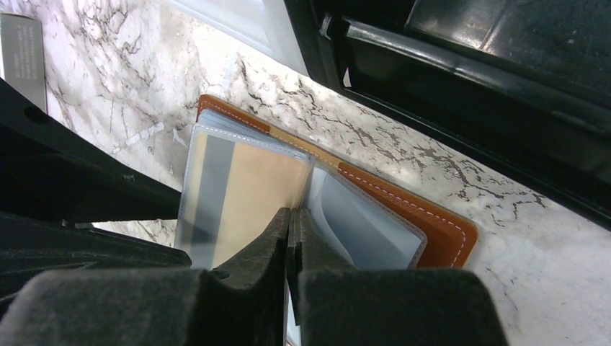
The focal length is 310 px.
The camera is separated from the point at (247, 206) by 6.2 in.
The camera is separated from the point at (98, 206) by 6.0 in.
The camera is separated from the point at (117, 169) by 5.6 in.
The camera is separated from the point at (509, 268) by 4.1 in.
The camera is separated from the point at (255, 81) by 6.3 in.
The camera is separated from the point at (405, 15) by 4.3 in.
